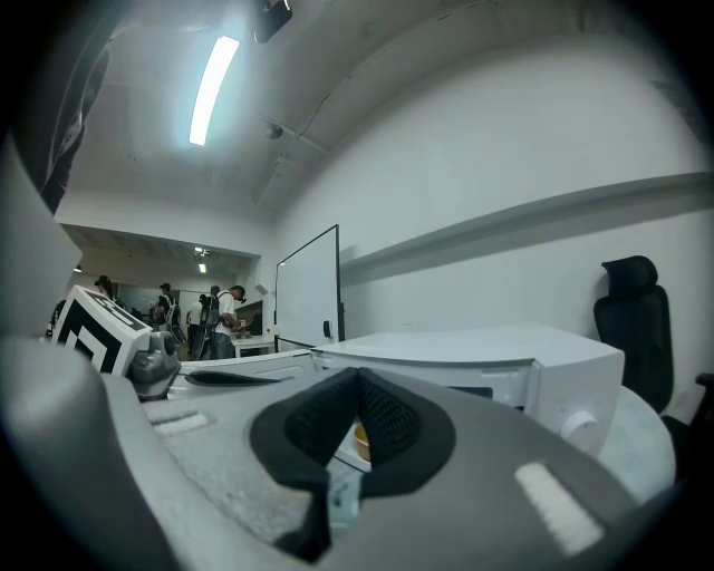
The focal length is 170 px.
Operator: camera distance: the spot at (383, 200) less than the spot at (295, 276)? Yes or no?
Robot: Yes
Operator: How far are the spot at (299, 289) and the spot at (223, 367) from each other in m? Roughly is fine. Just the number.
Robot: 1.3
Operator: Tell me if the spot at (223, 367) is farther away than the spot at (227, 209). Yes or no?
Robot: No
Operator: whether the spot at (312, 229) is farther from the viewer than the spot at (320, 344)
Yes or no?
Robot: Yes
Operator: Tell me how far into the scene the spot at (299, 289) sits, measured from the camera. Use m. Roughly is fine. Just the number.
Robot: 1.5
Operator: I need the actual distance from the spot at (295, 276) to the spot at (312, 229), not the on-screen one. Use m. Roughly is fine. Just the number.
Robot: 0.6
